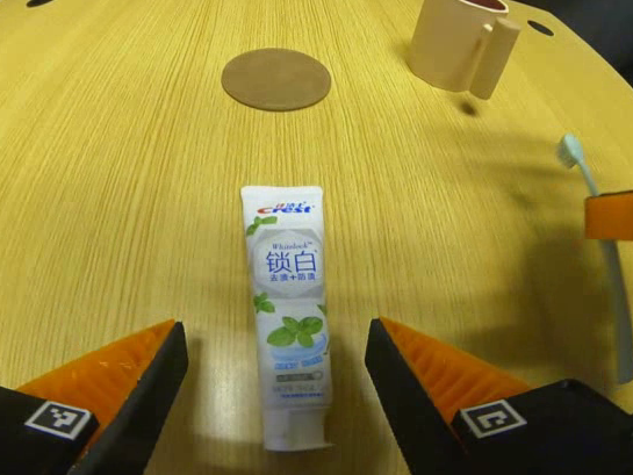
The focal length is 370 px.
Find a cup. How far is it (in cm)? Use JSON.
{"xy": [462, 35], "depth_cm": 25.6}
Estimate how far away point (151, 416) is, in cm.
8.9
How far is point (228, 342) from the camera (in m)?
0.163
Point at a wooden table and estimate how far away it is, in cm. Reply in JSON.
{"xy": [30, 198], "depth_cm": 20.2}
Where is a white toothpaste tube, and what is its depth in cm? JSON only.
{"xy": [288, 314], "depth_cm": 15.4}
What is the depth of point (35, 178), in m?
0.212
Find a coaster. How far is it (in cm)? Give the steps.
Position in the image: (277, 79)
Edge pixels: (221, 80), (331, 80)
Apparent size = 331 - 221 = 110 px
True size ≈ 9.0 cm
Distance = focal length × true size / apparent size = 370 × 9.0 / 110 = 30.3 cm
